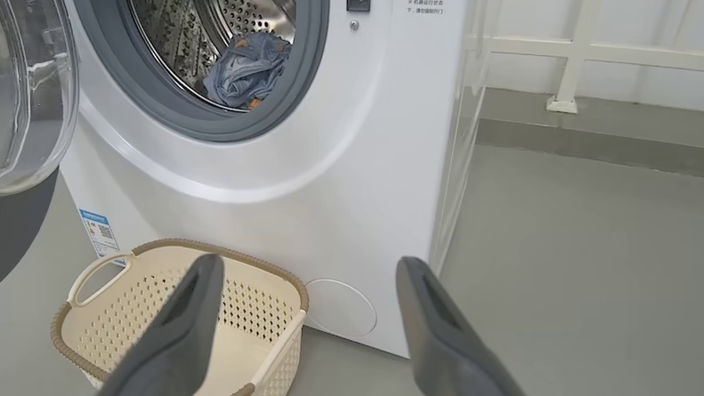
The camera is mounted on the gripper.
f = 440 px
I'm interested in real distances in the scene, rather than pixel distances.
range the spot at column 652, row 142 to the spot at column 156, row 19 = 1.06 m
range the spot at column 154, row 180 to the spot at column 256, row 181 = 0.15 m
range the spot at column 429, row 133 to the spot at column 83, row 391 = 0.54 m
